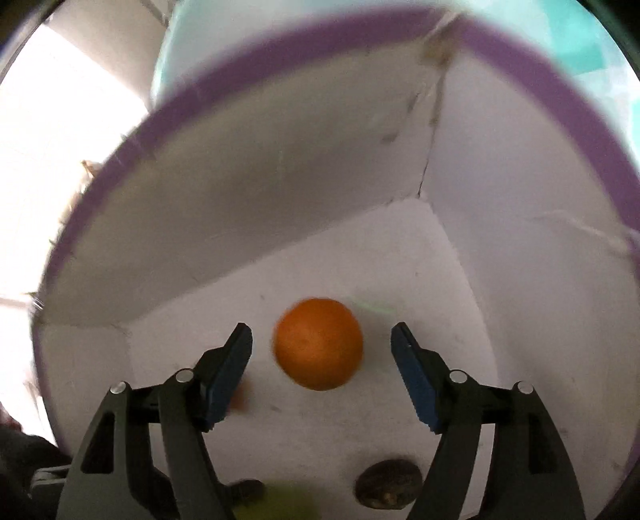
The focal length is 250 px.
Input: Is point x=231, y=435 less than 4in out from the lens? Write 1 for yes and 0 for no.
Output: 0
Input: How far does point x=390, y=150 lie from the point of view of this shot in inches? Digits only.
Output: 5.0
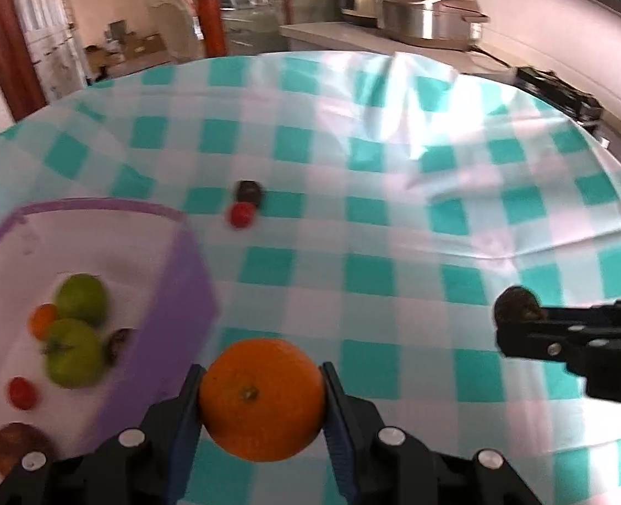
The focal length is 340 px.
Input: Is point x=292, y=204 less than 45in out from the lens? Write 1 for yes and 0 for no.
Output: 1
Input: How far does point x=547, y=226 lie from the point of view of this shot in inches? Digits only.
Output: 13.8
